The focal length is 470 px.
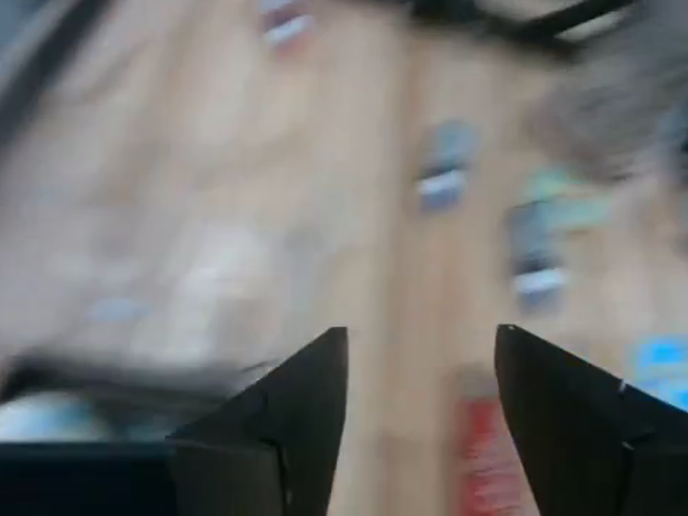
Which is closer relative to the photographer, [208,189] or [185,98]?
[208,189]

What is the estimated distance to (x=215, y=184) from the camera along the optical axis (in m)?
0.437

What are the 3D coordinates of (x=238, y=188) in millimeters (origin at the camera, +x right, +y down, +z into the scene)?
(-96, -64, 440)

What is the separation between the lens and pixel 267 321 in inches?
14.84

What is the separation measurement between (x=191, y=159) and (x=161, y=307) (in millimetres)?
152

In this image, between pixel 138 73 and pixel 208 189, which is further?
pixel 138 73

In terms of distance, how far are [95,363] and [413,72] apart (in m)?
0.490

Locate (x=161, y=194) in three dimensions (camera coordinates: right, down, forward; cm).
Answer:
(-15.8, -5.5, 41.8)

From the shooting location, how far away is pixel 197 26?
1.803 feet

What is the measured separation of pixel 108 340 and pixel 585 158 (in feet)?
1.766

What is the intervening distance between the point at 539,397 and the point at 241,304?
12.65 inches

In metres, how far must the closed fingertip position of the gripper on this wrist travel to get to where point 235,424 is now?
0.057

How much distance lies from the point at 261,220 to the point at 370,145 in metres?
0.160

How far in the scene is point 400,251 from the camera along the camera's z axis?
44.3 centimetres

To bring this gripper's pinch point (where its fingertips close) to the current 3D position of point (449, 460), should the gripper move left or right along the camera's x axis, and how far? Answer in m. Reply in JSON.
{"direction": "right", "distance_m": 0.061}

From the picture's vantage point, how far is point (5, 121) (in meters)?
0.419

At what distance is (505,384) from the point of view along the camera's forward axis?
9.7cm

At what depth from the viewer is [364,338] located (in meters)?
0.387

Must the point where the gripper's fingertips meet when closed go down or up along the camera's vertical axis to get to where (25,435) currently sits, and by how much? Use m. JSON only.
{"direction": "down", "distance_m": 0.069}

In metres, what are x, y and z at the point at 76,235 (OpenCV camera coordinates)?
(-0.208, -0.017, 0.380)

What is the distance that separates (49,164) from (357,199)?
0.874 feet

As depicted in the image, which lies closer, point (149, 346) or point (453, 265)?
point (149, 346)

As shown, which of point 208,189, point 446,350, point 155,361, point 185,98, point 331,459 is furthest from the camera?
point 185,98

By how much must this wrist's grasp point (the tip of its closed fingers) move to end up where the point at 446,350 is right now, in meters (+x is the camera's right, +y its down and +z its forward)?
(0.069, 0.060, 0.289)

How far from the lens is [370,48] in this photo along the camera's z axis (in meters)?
0.608

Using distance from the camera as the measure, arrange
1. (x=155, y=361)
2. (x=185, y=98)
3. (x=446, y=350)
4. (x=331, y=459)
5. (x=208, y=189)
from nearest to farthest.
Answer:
(x=331, y=459) < (x=155, y=361) < (x=446, y=350) < (x=208, y=189) < (x=185, y=98)

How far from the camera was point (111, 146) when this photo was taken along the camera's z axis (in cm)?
43.2
